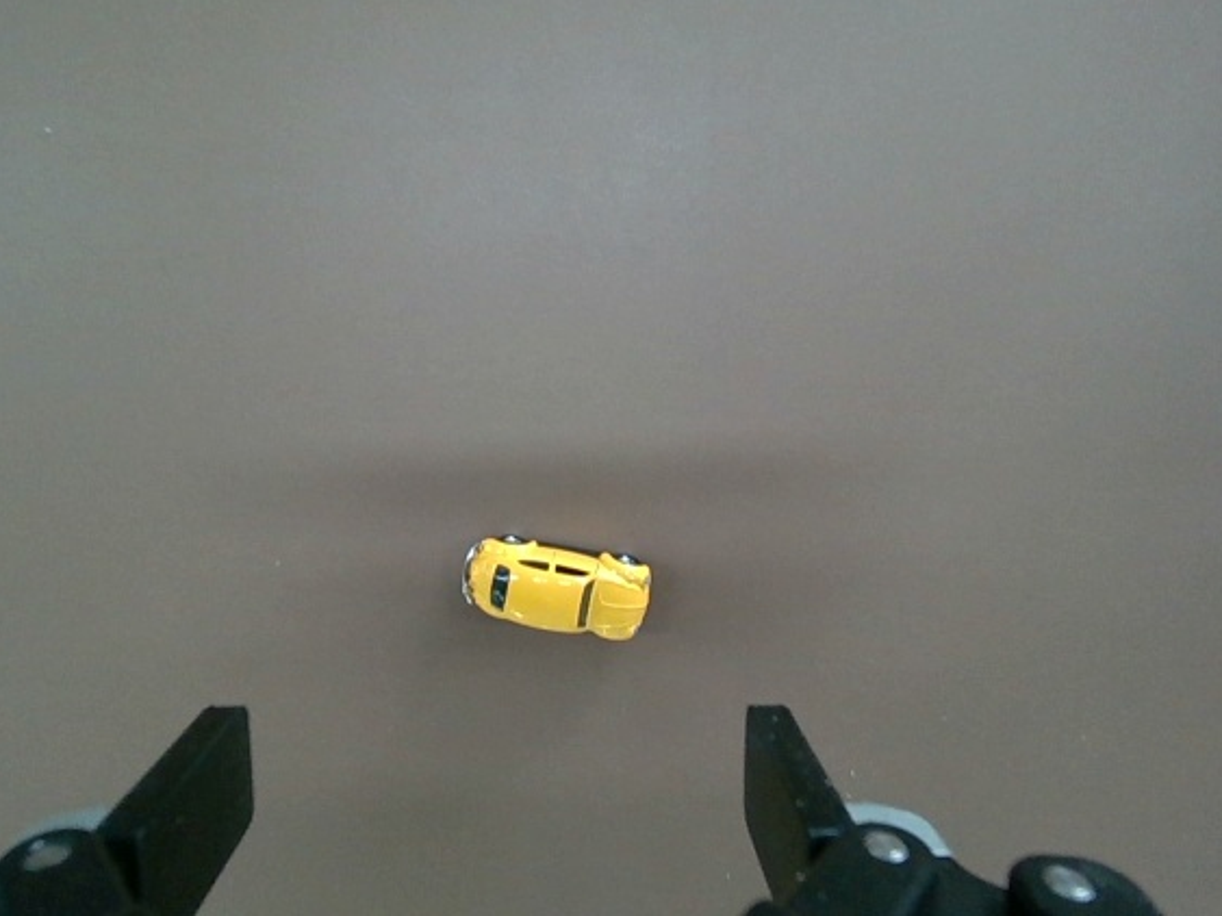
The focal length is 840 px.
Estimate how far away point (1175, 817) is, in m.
0.520
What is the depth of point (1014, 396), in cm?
48.7
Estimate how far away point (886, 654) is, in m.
0.512
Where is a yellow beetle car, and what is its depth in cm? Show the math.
Location: (558, 589)
Edges: (465, 571), (647, 602)
Size in the image = √((647 − 465)² + (602 − 571)²) = 185 px
Real size ≈ 10.8 cm
Depth = focal length × real size ÷ size in the image = 840 × 10.8 ÷ 185 = 49.0 cm
